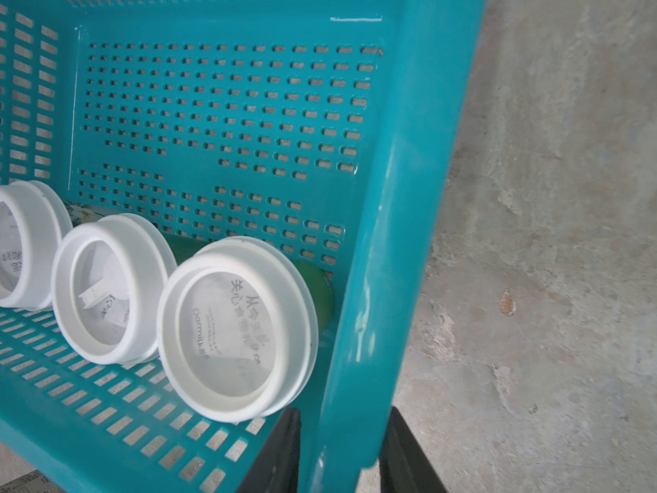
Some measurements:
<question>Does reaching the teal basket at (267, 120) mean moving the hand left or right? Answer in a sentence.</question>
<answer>For alignment with the teal basket at (267, 120), the direction of travel is left.</answer>
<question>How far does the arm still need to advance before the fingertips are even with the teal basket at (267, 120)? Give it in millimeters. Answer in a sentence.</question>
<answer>Along where the gripper points, the separation between its tips and the teal basket at (267, 120) is 150 millimeters.</answer>
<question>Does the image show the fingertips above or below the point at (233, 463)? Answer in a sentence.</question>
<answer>In the image, the fingertips are above the point at (233, 463).</answer>
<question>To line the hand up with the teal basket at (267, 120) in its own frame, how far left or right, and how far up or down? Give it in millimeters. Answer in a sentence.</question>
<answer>To center the teal basket at (267, 120) on the tool axis, the gripper moves 53 millimeters left and 82 millimeters up.</answer>
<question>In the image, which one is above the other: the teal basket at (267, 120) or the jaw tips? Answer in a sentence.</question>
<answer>In the image, the teal basket at (267, 120) is above the jaw tips.</answer>
